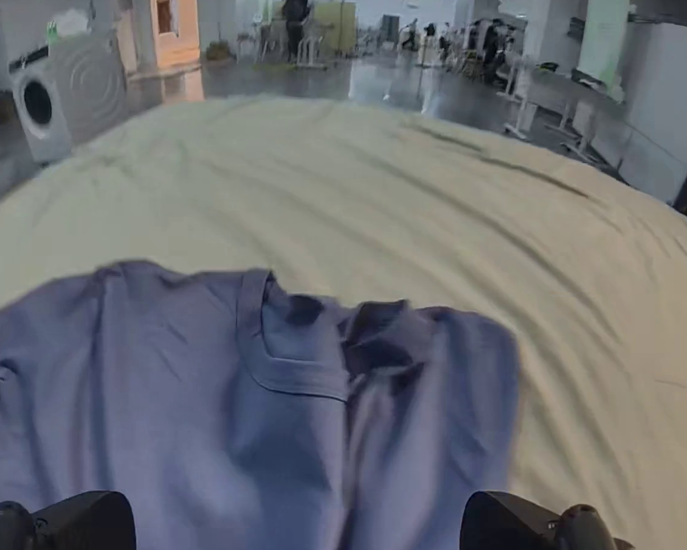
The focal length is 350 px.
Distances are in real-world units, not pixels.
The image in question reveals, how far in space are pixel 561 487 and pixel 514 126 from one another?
367.0 centimetres

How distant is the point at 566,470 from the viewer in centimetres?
16.5

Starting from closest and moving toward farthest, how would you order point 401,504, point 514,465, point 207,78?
point 401,504 → point 514,465 → point 207,78

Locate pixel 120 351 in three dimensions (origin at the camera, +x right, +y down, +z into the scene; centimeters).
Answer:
(-14.3, 4.5, 18.6)

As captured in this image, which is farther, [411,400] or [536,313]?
[536,313]

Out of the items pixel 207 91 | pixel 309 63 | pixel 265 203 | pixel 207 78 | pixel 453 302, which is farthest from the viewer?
pixel 309 63

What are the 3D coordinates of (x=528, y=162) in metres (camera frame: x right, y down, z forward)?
(0.371, -0.237, 0.623)

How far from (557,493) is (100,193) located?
22.42 inches

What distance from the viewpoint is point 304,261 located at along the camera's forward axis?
0.949 feet

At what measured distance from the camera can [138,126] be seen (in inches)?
25.39

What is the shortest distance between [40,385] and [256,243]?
211mm

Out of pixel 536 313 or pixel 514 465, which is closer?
pixel 514 465

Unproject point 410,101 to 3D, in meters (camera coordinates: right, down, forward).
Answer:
(0.744, -1.880, 3.443)

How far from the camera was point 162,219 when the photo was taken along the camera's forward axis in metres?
0.331

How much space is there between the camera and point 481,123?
314.6 centimetres

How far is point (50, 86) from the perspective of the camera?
1356 mm

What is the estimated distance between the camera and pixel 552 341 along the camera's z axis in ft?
0.822

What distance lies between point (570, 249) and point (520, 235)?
0.078 meters

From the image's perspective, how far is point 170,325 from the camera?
20.7cm

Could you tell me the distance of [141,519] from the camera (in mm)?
117

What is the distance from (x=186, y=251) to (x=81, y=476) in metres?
0.208

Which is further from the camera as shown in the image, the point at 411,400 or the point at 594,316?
the point at 594,316

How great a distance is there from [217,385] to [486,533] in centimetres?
15.9
